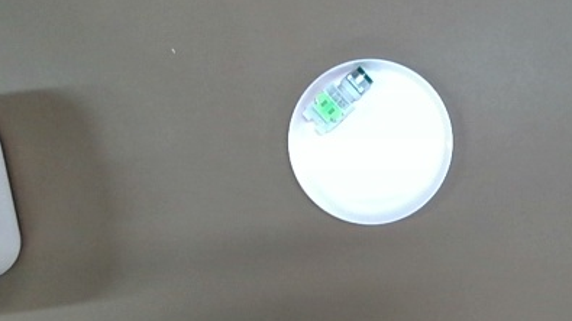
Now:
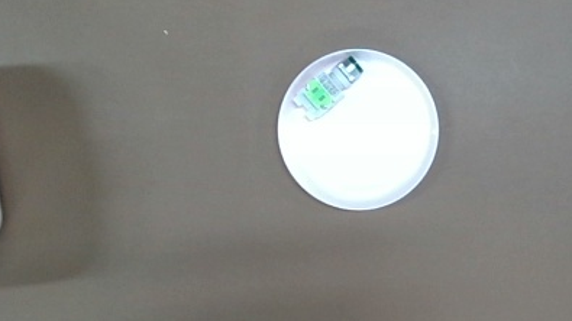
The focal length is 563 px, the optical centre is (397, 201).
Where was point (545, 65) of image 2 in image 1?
[562, 67]
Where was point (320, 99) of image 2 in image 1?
[330, 112]
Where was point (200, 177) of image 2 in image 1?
[212, 195]
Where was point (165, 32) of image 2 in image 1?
[173, 51]
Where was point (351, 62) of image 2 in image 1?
[360, 73]
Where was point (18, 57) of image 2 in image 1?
[30, 82]
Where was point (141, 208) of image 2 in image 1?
[155, 229]
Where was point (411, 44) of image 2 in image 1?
[422, 51]
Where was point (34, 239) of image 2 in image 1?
[52, 262]
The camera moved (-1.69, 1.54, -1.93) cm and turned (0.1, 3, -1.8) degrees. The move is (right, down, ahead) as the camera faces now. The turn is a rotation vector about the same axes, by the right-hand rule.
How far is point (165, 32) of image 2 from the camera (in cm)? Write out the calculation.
In image 1: (173, 51)
Lens distortion: small
Corrected for the turn = (173, 51) rotated by (-0.1, -3, 1.8) degrees = (143, 41)
Shift in x = 143 - 165 = -22 px
Pixels from centre = 143 - 397 = -254 px
Depth = (focal length · move right - pixels from centre · move ahead) / shift = (563 · (-1.69) - (-254) · (-1.93)) / (-22) = (-951.47 - 490.22) / (-22) = -1441.69 / (-22) = 65.5 cm
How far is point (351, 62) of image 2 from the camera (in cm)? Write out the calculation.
In image 1: (360, 73)
Lens distortion: small
Corrected for the turn = (360, 73) rotated by (-0.1, -3, 1.8) degrees = (334, 72)
Shift in x = 334 - 351 = -17 px
Pixels from centre = 334 - 397 = -63 px
Depth = (focal length · move right - pixels from centre · move ahead) / shift = (563 · (-1.69) - (-63) · (-1.93)) / (-17) = (-951.47 - 121.59) / (-17) = -1073.06 / (-17) = 63.1 cm
